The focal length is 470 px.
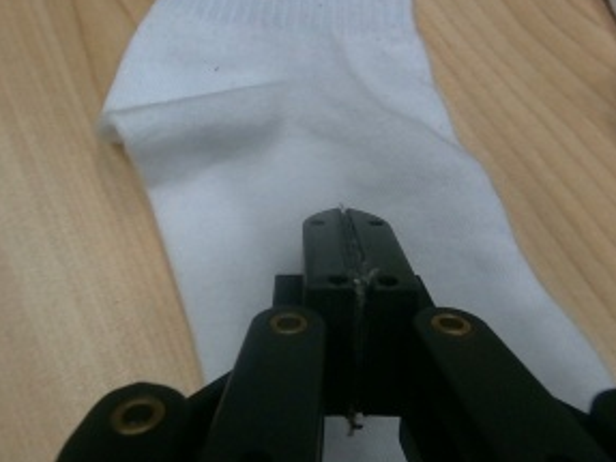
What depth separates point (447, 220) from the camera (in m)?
0.12

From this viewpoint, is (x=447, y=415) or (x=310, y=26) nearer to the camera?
(x=447, y=415)

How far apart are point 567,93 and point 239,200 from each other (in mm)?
99

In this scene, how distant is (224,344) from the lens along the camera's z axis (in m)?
0.11

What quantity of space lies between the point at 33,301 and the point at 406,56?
0.12m

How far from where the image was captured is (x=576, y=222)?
124mm

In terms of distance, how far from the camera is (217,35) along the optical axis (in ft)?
0.42

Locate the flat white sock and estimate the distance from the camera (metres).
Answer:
[314,155], 0.119 metres

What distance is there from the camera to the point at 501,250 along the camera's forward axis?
0.12 m

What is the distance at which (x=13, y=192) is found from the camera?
0.366 ft

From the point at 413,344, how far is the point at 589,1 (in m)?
0.14

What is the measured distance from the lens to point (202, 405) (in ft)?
0.21

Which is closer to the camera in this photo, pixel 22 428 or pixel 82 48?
pixel 22 428

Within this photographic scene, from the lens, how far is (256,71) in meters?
0.12

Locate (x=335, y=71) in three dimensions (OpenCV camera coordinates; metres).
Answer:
(0.007, -0.043, 0.127)

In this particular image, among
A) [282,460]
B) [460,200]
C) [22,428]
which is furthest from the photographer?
[460,200]

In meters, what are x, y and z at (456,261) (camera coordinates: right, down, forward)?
(0.036, 0.007, 0.116)

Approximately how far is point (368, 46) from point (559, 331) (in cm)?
9.0
